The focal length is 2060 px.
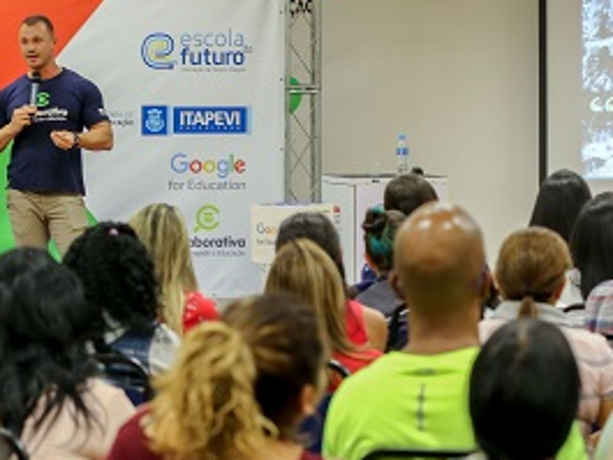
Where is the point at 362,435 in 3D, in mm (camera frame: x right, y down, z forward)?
(117, 434, 4330)

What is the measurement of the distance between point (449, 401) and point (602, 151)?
315 inches

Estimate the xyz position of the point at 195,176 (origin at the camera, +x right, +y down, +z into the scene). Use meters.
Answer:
(-0.60, -0.29, 11.18)

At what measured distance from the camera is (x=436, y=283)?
14.9 ft

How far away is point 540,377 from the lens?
11.6ft

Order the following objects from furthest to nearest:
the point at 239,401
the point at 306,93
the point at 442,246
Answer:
the point at 306,93 → the point at 442,246 → the point at 239,401

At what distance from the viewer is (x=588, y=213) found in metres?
7.21

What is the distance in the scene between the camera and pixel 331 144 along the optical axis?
1276cm

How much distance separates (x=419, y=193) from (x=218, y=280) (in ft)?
10.8

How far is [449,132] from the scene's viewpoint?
12.6 m

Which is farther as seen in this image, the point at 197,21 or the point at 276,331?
the point at 197,21

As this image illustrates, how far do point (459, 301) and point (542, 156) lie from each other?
25.5 ft

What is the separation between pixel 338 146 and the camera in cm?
1276

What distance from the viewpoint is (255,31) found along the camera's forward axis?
1119 cm

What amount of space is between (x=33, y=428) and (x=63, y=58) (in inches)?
277

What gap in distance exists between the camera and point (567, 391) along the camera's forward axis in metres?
3.58

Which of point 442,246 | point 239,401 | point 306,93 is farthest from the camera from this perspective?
point 306,93

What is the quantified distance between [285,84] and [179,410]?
7505mm

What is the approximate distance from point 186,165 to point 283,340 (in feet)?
24.5

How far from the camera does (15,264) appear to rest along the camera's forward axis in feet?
15.6

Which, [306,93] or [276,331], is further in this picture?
[306,93]

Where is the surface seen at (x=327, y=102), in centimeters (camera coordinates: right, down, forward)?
(13, -78, 1275)

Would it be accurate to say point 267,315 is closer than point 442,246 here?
Yes
